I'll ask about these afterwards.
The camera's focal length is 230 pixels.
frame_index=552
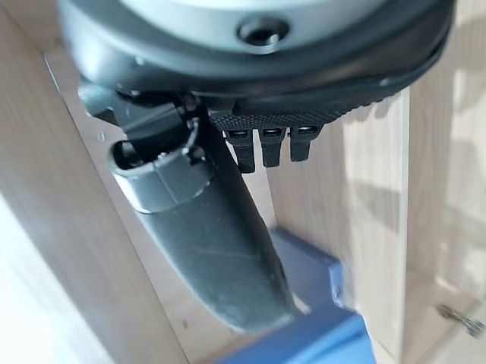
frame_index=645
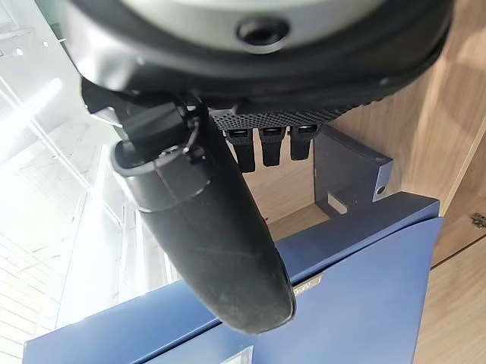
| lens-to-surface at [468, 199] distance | 65.3 centimeters. |
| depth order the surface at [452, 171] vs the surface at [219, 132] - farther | The surface at [452, 171]. |
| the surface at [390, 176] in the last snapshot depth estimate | 52.4 centimeters. |
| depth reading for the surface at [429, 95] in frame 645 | 37.3 centimeters. |
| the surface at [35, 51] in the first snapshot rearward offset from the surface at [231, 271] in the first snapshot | 21.9 centimeters. |
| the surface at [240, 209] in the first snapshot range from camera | 7.4 centimeters. |
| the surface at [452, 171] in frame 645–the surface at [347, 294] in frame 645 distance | 37.1 centimeters. |
